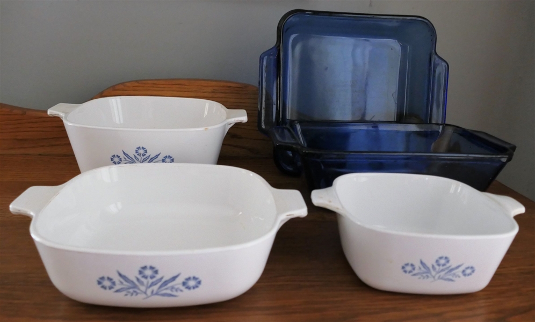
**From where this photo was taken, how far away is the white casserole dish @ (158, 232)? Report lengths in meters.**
0.435 m

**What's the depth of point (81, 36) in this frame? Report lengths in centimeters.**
60.7 cm

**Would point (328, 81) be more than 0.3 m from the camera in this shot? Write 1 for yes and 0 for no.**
1

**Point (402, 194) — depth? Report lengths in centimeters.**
45.8 cm

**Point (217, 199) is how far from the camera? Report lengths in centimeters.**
46.5 cm

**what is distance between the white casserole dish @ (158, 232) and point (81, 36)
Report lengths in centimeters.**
30.9 cm

